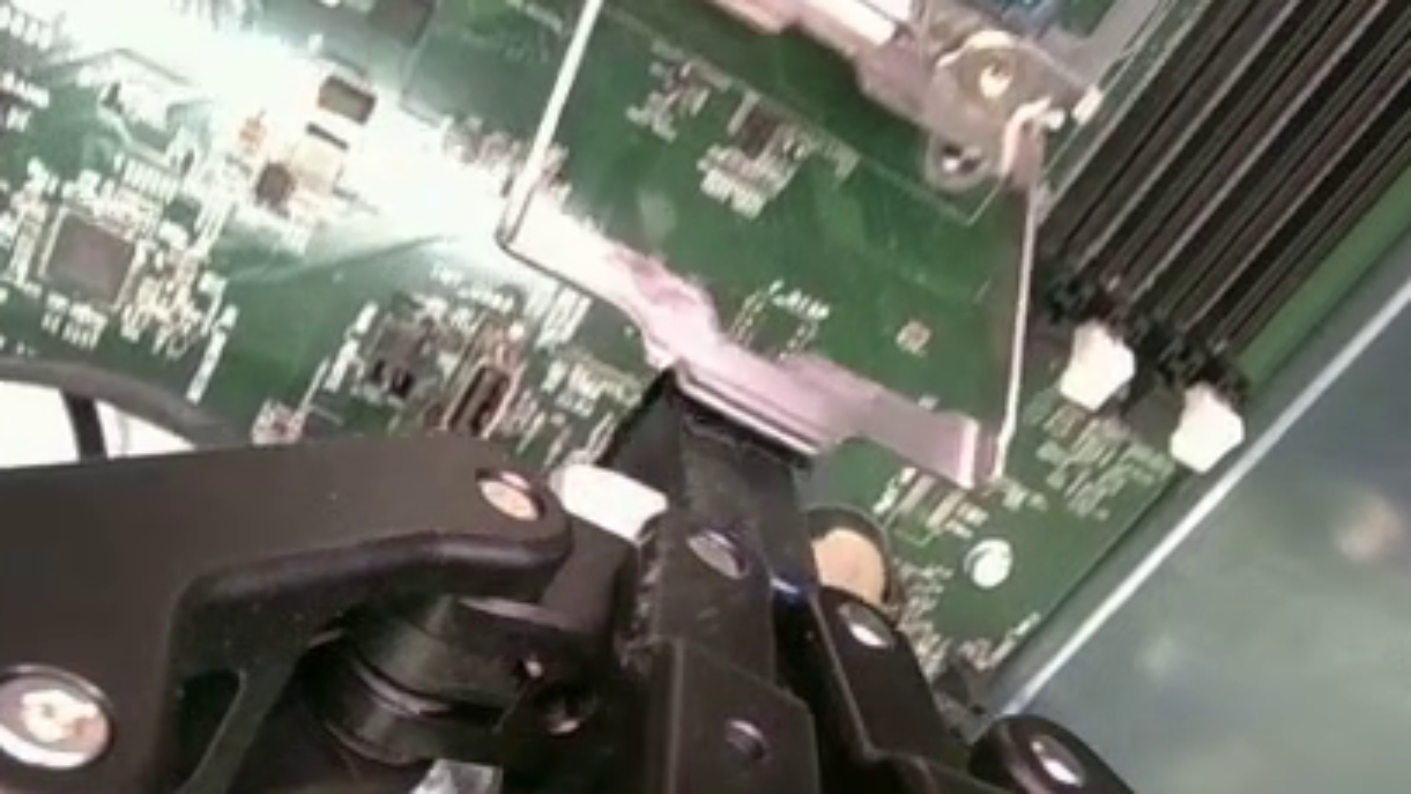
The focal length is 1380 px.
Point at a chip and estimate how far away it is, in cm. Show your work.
Pixel: (84, 261)
Endpoints: (48, 246), (126, 277)
Size in pixels = √((126 - 48)² + (277 - 246)²) = 84 px
Actual size ≈ 1.2 cm
Distance = focal length × actual size / size in pixels = 1380 × 1.2 / 84 = 19.7 cm
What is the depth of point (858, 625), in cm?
13.1
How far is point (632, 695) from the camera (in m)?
0.098
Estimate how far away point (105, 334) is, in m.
0.205
